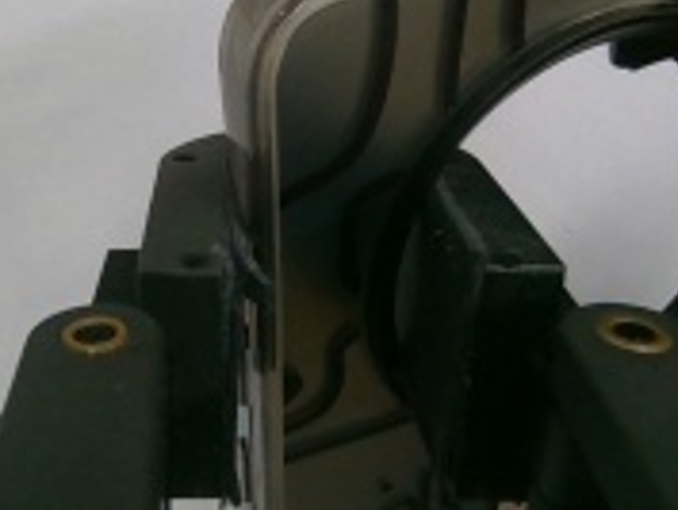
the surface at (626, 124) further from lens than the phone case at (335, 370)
yes
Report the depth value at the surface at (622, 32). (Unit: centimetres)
Looks like 8.6 cm.
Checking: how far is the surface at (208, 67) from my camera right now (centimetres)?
It's 29.3 cm away.
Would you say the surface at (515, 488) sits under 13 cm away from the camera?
yes
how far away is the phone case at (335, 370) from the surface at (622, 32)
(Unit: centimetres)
Roughly 4.6 cm in a straight line.
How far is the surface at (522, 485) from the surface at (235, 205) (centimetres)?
Best guess: 4.1 cm.
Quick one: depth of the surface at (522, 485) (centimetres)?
It's roughly 9.0 cm from the lens.
